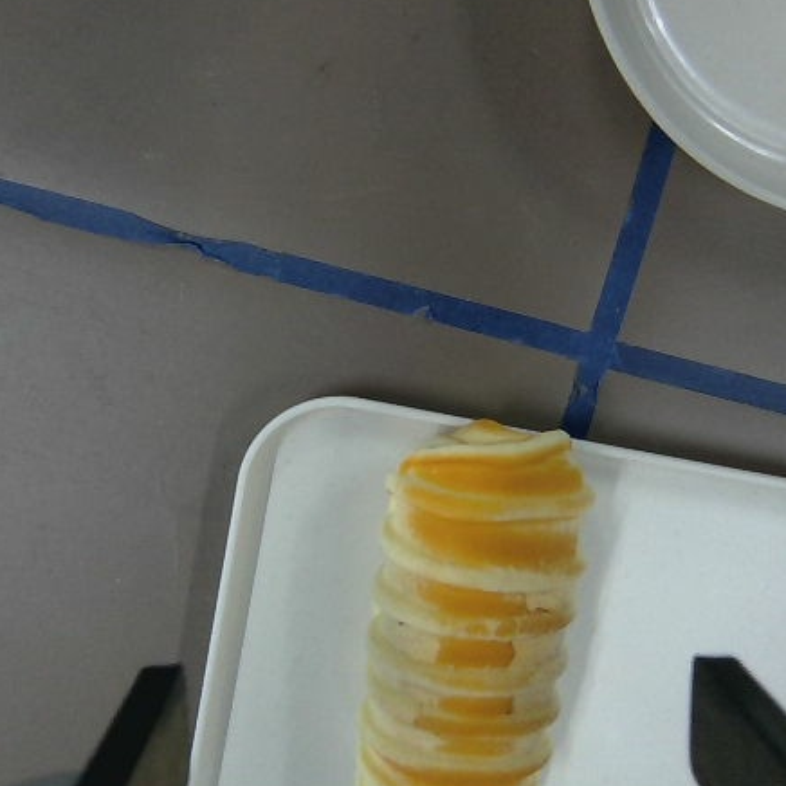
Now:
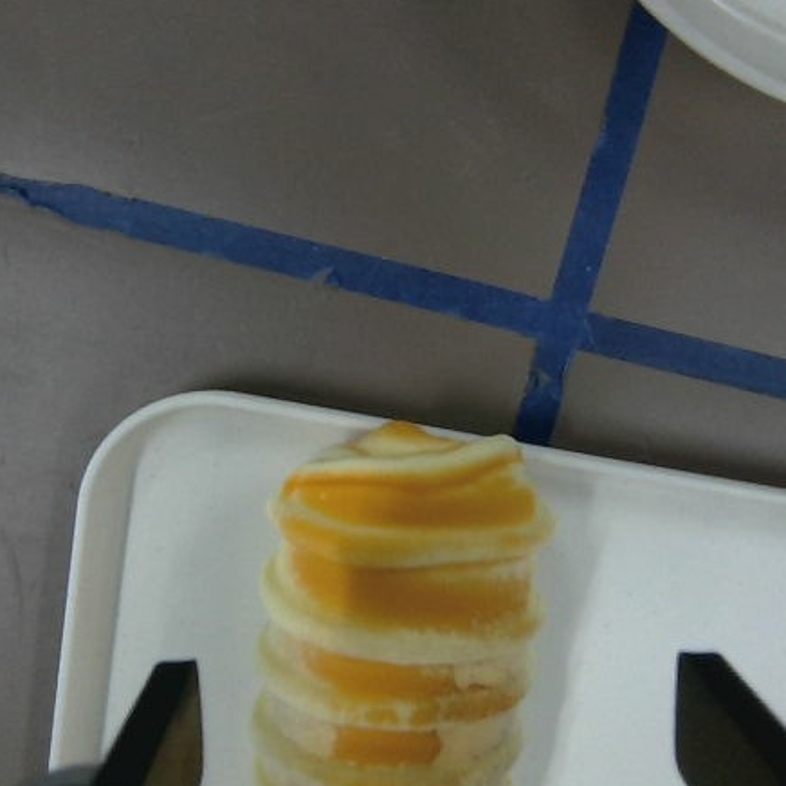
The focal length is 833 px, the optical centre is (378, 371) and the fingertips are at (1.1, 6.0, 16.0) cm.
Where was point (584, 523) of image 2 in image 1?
[613, 496]
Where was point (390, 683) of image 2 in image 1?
[482, 605]
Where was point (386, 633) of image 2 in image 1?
[481, 569]
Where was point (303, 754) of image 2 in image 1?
[413, 660]
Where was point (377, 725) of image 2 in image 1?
[472, 636]
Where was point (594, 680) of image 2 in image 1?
[617, 616]
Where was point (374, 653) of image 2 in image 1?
[472, 583]
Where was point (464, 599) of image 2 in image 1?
[534, 545]
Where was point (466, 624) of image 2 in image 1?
[535, 564]
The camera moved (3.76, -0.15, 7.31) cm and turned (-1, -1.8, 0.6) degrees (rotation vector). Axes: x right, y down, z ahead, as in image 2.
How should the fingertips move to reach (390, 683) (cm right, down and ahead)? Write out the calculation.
Same point in image 1: (482, 605)
Lens distortion: small
Without the rotation = (482, 605) rotated by (1, 1.8, -0.6) degrees = (511, 589)
Shift in x = 511 - 390 = 121 px
Pixels from centre = 511 - 378 = 133 px
Depth = (focal length * move right - pixels from centre * move ahead) / shift = (833 * 3.76 - 133 * 7.31) / 121 = (3132.08 - 972.23) / 121 = 2159.85 / 121 = 17.8 cm
Right of the camera = (x - centre x) * depth / focal length = (390 - 378) * 17.8 / 833 = 0.3 cm
Down from the camera = (y - centre y) * depth / focal length = (683 - 371) * 17.8 / 833 = 6.7 cm
From the fingertips = (right, down, depth) - fingertips = (0.3, 6.7, 17.8) - (1.1, 6.0, 16.0) = (-0.8, 0.7, 1.8) cm
Between the fingers? no
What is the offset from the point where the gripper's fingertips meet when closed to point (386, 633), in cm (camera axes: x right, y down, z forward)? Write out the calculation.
Same point in image 1: (481, 569)
Lens distortion: small
Without the rotation = (481, 569) rotated by (1, 1.8, -0.6) degrees = (509, 553)
Shift in x = 509 - 386 = 123 px
Pixels from centre = 509 - 378 = 131 px
Depth = (focal length * move right - pixels from centre * move ahead) / shift = (833 * 3.76 - 131 * 7.31) / 123 = (3132.08 - 957.61) / 123 = 2174.47 / 123 = 17.7 cm
Right of the camera = (x - centre x) * depth / focal length = (386 - 378) * 17.7 / 833 = 0.2 cm
Down from the camera = (y - centre y) * depth / focal length = (633 - 371) * 17.7 / 833 = 5.6 cm
From the fingertips = (right, down, depth) - fingertips = (0.2, 5.6, 17.7) - (1.1, 6.0, 16.0) = (-0.9, -0.4, 1.7) cm
Between the fingers? no
